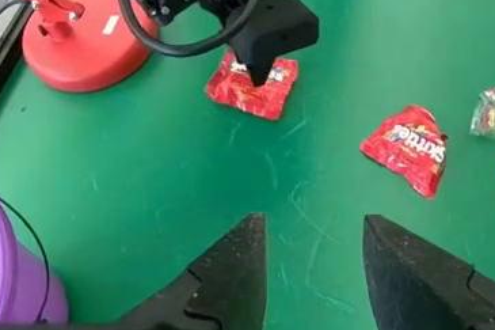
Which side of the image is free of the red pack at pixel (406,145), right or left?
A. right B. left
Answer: B
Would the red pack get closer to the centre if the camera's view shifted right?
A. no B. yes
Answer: B
